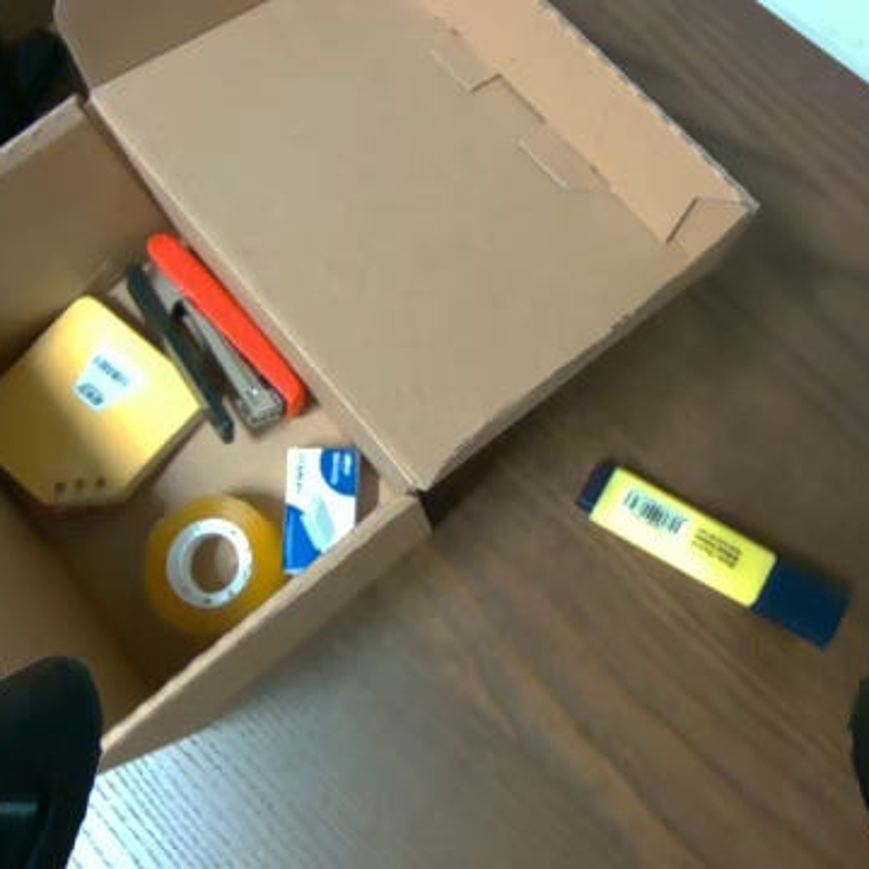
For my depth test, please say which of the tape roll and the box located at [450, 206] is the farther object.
the tape roll
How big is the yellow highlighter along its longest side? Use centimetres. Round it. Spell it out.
eleven centimetres
